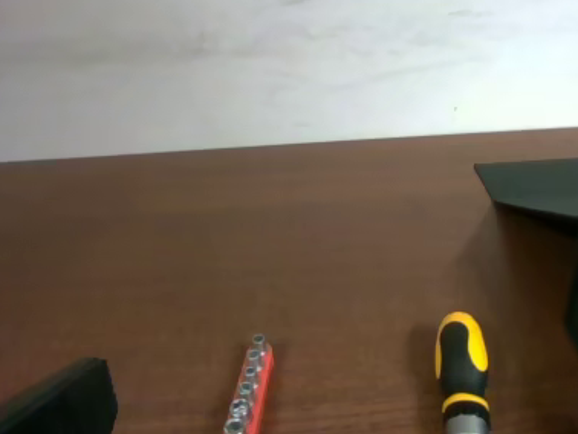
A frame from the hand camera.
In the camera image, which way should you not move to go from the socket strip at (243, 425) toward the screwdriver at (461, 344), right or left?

Left

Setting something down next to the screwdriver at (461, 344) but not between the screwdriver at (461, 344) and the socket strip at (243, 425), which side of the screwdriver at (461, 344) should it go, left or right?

Right

